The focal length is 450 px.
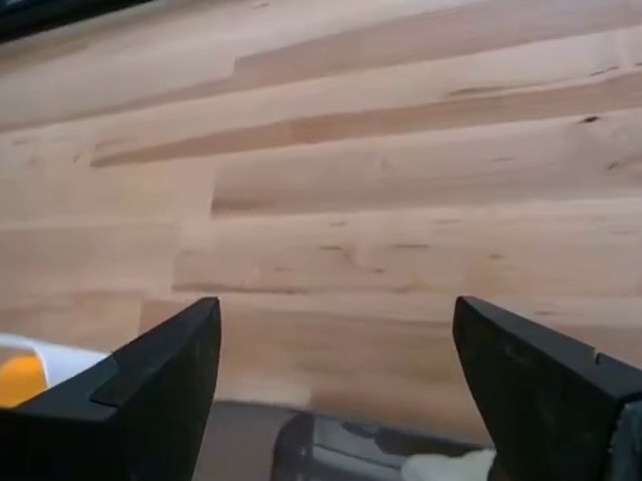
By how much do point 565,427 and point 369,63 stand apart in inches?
9.66

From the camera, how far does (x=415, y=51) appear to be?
0.266 metres

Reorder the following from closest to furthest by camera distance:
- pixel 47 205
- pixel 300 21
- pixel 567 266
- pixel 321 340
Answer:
pixel 567 266, pixel 321 340, pixel 300 21, pixel 47 205

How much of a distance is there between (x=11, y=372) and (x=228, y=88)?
8.51 inches

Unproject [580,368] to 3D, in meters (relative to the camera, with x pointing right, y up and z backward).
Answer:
(0.040, -0.020, -0.071)

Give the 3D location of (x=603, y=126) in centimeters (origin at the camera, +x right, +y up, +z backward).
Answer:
(13.7, 5.5, -22.2)

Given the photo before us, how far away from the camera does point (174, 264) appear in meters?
0.286

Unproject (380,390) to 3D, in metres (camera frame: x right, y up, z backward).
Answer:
(0.030, -0.075, -0.226)

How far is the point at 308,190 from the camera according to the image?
0.267m

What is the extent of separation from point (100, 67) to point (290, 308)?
26.2 cm

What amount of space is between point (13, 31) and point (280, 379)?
1.342 feet

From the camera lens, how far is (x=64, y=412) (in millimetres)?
56

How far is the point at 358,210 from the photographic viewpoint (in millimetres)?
254

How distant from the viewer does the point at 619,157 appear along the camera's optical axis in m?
0.217

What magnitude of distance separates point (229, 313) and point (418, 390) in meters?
0.114

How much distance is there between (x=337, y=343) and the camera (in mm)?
239

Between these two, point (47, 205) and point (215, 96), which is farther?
point (47, 205)

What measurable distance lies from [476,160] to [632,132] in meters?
0.071

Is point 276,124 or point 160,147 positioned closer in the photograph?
point 276,124

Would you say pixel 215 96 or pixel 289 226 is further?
pixel 215 96

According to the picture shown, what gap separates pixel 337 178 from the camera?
263 millimetres

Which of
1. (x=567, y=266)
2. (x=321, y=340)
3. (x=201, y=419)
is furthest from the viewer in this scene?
(x=321, y=340)

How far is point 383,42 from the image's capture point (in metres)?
0.274
